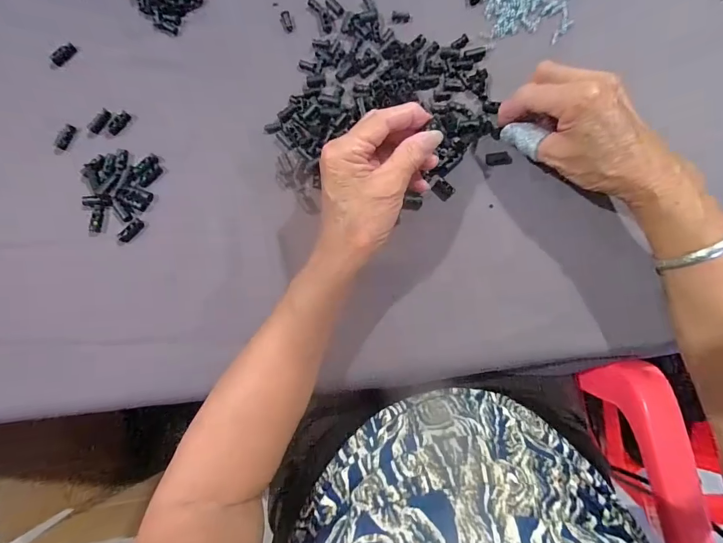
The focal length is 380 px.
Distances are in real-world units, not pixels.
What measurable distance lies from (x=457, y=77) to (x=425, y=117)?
0.356 ft

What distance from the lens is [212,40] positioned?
370mm

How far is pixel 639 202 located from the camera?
282 millimetres

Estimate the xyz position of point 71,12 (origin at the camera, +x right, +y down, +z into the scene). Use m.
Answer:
(-0.286, -0.255, 0.379)

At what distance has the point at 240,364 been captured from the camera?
28.8cm

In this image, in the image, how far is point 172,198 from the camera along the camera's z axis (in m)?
0.36

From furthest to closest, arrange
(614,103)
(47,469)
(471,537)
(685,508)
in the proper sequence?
(47,469)
(685,508)
(614,103)
(471,537)

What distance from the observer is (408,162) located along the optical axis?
27.6 centimetres

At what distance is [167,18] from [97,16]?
0.07 metres

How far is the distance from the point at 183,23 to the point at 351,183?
0.869 feet

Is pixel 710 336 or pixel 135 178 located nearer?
pixel 710 336

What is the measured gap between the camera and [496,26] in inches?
14.12

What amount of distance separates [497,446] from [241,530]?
0.20 m

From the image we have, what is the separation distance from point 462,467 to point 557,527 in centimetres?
6.8

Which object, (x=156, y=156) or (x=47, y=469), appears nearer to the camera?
(x=156, y=156)

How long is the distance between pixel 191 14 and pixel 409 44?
8.40 inches

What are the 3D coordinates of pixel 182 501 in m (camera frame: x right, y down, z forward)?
(-0.126, 0.162, 0.270)

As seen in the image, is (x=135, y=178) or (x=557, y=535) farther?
(x=135, y=178)

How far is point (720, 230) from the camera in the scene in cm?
26.6

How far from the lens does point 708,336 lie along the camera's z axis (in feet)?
0.91

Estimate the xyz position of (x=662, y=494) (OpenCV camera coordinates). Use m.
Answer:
(0.268, 0.198, 0.342)

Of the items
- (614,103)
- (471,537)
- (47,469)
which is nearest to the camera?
(471,537)

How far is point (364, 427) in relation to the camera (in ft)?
1.19
